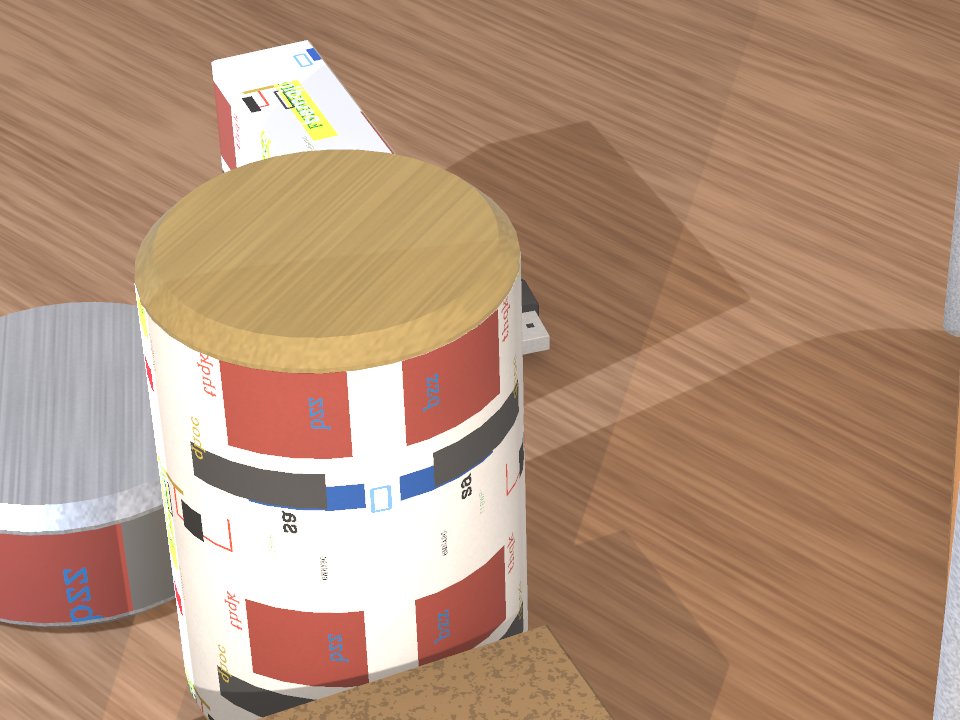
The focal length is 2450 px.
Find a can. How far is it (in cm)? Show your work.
Location: (335, 423)
Endpoints: (312, 151), (381, 678)
Span in the image = √((381 - 312)² + (678 - 151)²) = 531 px
True span ≈ 10.6 cm
Depth = focal length × true span / span in the image = 2450 × 10.6 / 531 = 48.9 cm
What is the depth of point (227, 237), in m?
0.470
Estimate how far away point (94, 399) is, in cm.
55.5
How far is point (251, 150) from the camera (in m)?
0.592
